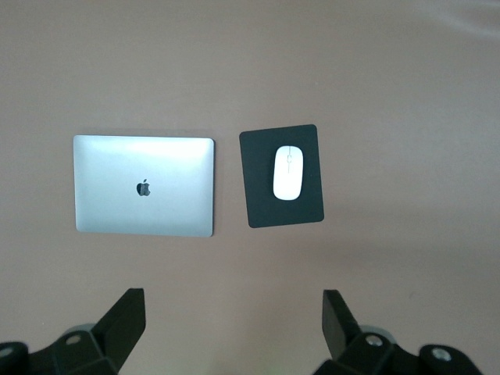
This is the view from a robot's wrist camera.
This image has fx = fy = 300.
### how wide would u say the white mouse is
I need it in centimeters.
Approximately 6cm.

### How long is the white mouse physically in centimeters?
I make the white mouse about 11cm.

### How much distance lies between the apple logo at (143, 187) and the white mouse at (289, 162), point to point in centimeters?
Best guess: 32cm.

